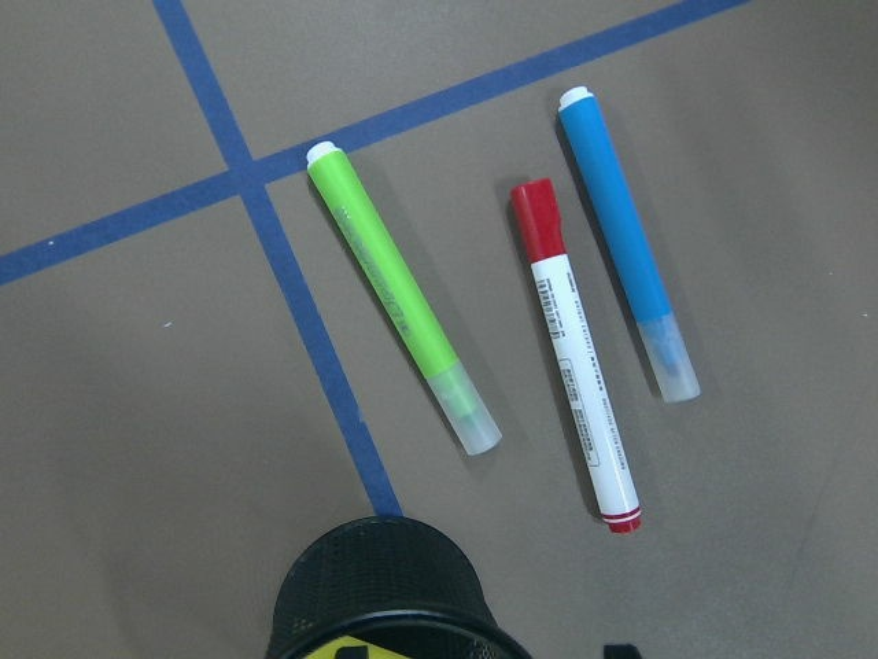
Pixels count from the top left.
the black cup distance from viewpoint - 19 cm
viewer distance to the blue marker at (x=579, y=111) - 25 cm
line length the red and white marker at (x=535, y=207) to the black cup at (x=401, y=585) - 15 cm
